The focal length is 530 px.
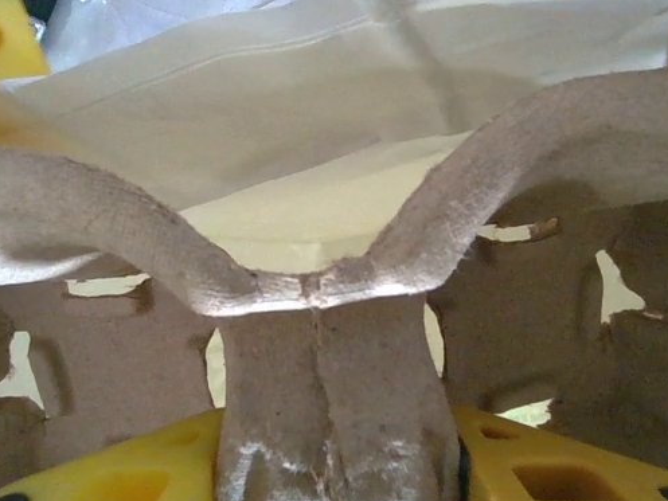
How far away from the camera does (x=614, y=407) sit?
11.9 centimetres

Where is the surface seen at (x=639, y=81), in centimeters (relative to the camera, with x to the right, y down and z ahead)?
(4.0, -2.2, 6.9)

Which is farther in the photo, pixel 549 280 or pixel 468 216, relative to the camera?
pixel 549 280

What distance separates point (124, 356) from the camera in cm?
11.0

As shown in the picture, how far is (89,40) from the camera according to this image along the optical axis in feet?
1.517

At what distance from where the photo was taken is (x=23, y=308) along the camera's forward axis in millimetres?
108

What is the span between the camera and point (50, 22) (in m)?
0.481

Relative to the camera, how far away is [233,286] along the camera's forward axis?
0.065 meters

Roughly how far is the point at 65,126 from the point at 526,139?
0.099 m

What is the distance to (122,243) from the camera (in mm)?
66

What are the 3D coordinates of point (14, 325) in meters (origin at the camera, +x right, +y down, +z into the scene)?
(-0.068, 0.016, 0.111)

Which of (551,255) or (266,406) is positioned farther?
(551,255)

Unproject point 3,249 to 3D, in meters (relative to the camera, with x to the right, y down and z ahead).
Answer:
(-0.048, 0.000, 0.075)

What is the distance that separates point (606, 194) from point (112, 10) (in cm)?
47.7

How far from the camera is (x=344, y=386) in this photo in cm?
6.8

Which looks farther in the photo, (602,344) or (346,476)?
(602,344)

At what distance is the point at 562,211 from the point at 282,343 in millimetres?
59

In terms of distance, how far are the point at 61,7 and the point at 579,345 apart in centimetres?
53.2

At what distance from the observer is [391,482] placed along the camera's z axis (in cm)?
6.6
